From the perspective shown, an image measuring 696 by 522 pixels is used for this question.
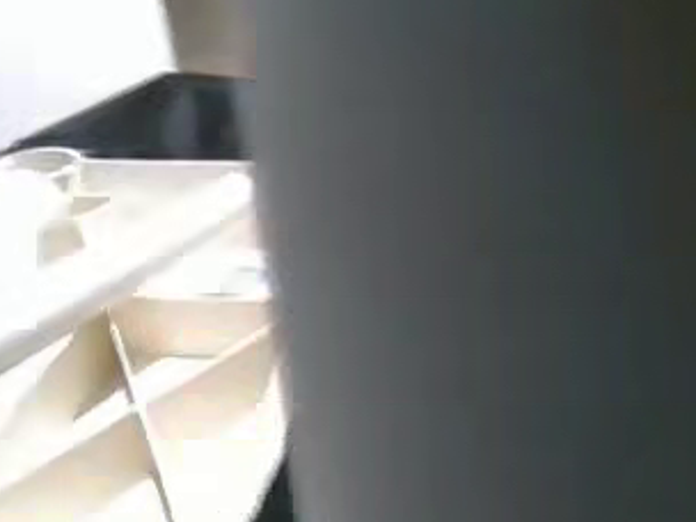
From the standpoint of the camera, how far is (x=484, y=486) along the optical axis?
5.7 cm

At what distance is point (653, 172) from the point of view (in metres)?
0.050

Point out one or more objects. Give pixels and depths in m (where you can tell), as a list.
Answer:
- held leg (660, 369): 0.051 m
- ribbed panel (44, 481)

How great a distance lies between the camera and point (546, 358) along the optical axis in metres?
0.053

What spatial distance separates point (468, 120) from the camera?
0.052 metres

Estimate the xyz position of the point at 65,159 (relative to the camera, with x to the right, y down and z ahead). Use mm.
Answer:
(-167, -59, 593)

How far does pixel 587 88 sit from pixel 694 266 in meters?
0.012

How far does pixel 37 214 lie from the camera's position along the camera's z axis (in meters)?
0.507

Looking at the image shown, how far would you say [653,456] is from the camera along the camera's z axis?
0.053 meters

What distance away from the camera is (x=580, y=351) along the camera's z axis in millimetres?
52

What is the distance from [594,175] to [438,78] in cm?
1.0

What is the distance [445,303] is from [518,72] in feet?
0.045

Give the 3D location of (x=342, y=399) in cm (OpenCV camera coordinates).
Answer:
(0.0, 0.9, 6.2)

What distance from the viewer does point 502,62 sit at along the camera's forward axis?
0.052 metres

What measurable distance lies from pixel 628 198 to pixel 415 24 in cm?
1.5
